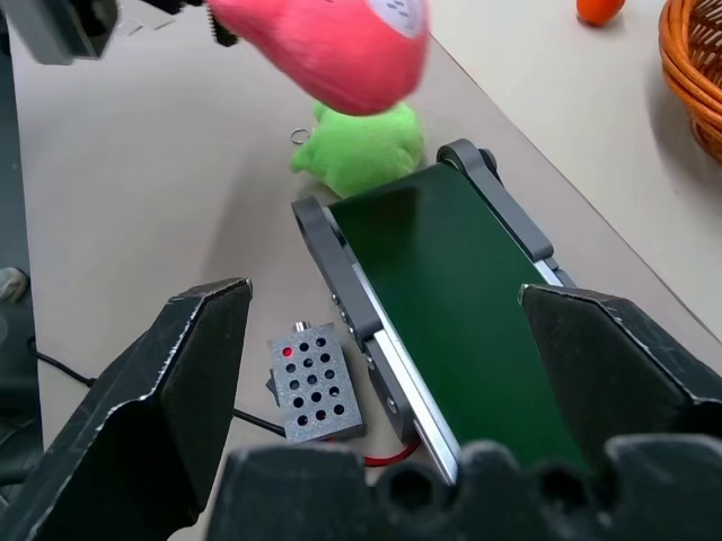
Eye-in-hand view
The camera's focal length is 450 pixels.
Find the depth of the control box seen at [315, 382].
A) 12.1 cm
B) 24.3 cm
B
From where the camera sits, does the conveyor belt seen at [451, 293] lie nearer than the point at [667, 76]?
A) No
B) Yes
B
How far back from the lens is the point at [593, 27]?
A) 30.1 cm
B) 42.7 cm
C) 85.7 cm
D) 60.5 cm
B
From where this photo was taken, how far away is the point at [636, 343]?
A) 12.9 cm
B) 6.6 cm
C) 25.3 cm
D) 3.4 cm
B
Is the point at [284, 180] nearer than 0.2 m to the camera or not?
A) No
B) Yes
A
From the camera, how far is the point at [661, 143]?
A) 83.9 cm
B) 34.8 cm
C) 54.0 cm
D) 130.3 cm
B
